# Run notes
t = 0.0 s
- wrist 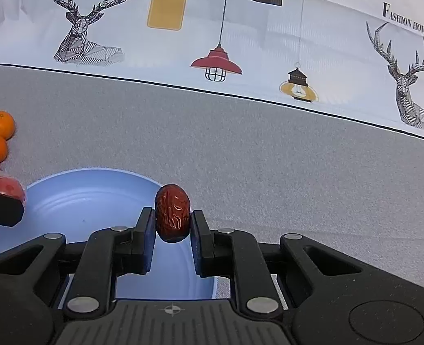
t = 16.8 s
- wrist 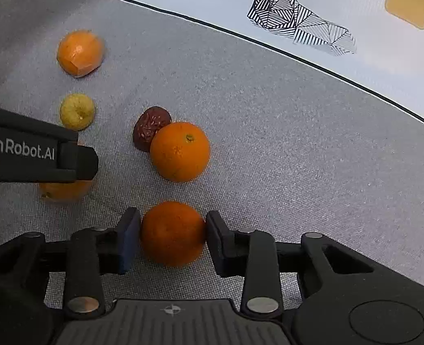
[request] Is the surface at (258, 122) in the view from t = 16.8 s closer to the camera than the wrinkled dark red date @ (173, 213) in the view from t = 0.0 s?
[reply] No.
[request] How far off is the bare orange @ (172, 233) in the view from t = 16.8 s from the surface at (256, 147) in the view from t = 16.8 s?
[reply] About 10.8 cm.
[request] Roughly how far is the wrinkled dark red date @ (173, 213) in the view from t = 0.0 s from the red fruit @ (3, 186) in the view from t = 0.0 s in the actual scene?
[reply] About 11.3 cm.
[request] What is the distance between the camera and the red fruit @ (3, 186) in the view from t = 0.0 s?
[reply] About 16.0 cm.
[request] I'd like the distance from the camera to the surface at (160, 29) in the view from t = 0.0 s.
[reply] About 46.9 cm.
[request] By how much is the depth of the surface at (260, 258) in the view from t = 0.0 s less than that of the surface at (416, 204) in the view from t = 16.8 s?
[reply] 12.2 cm.
